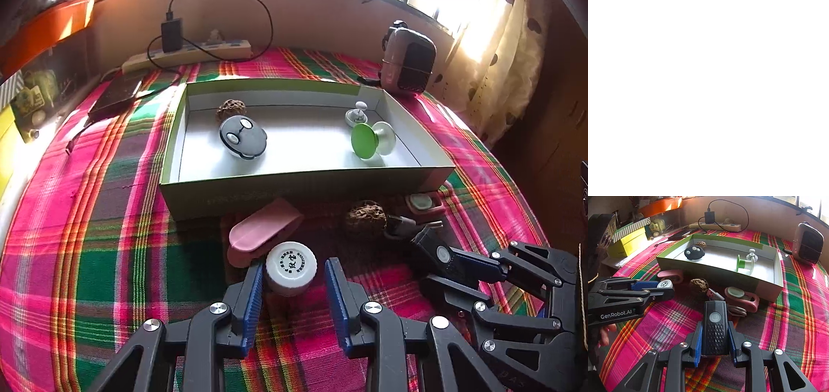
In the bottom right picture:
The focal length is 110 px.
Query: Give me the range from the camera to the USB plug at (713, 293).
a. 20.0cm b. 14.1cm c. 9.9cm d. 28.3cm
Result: b.
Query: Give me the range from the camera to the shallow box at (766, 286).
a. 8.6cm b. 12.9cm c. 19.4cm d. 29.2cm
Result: b.
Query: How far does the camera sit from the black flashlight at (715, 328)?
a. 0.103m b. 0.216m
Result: a.
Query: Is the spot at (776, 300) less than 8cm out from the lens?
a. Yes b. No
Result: b.
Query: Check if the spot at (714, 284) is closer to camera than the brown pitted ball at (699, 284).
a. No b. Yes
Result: a.
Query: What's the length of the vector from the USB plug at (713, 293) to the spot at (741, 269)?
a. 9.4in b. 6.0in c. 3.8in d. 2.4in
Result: c.
